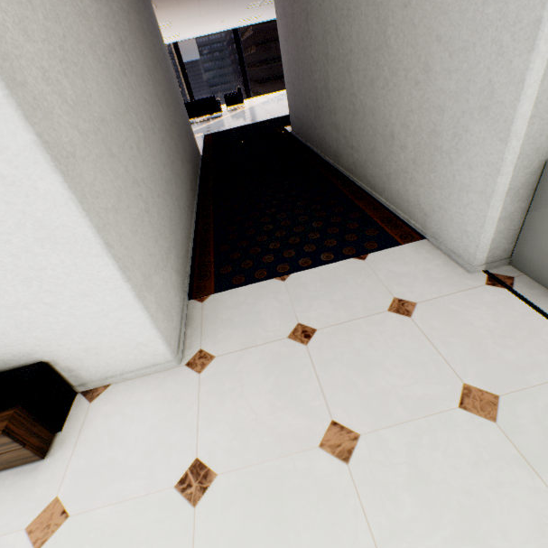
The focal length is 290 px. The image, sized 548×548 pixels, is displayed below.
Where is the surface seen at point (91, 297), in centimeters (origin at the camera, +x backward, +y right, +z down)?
(-162, -103, 13)

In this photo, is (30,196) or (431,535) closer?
(431,535)

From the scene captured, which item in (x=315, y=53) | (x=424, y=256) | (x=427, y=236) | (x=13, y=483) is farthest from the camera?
(x=315, y=53)

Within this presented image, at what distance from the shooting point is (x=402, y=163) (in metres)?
2.80

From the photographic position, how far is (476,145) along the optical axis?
191 cm

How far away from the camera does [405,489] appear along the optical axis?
1.26 metres

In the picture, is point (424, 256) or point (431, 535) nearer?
point (431, 535)

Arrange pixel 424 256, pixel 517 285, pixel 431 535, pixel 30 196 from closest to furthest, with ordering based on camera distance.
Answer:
1. pixel 431 535
2. pixel 30 196
3. pixel 517 285
4. pixel 424 256

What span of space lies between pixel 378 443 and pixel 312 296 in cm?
116

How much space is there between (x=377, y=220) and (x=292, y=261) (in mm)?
1082

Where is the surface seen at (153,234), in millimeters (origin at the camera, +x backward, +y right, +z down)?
(-2210, -924, -301)

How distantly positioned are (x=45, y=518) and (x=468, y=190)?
10.4ft

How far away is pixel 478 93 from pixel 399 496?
2272mm

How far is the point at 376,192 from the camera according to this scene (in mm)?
3482

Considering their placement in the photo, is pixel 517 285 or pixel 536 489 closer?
pixel 536 489

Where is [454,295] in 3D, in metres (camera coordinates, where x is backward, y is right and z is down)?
(-2.09, 1.31, 0.16)

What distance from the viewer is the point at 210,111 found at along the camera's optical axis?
470 inches

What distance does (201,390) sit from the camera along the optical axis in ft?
6.06

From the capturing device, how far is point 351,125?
3702mm

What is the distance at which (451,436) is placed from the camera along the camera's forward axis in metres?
1.39

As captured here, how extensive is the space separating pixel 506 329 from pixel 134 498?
2.30m

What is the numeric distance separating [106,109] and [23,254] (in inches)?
44.5

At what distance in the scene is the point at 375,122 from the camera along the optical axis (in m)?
3.11
